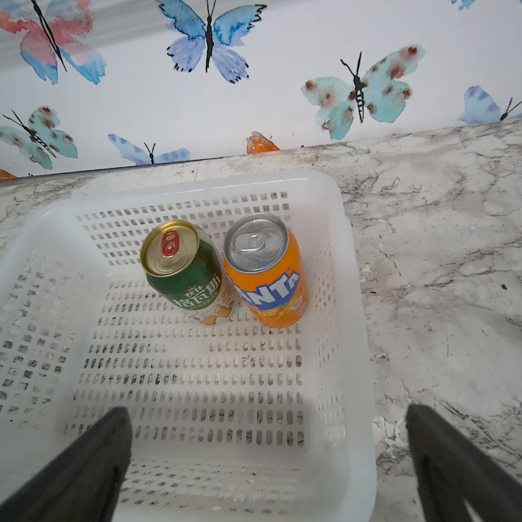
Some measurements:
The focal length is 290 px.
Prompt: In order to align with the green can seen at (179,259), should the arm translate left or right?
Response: Left

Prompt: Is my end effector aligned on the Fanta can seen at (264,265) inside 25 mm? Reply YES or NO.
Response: YES

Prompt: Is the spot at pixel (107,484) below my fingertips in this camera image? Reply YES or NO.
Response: YES

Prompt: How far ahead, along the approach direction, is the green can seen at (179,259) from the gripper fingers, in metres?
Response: ~0.150 m

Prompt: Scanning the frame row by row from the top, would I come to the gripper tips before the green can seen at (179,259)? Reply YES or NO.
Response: NO

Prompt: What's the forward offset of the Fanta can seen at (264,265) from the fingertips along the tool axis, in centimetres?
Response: ~13.2 cm

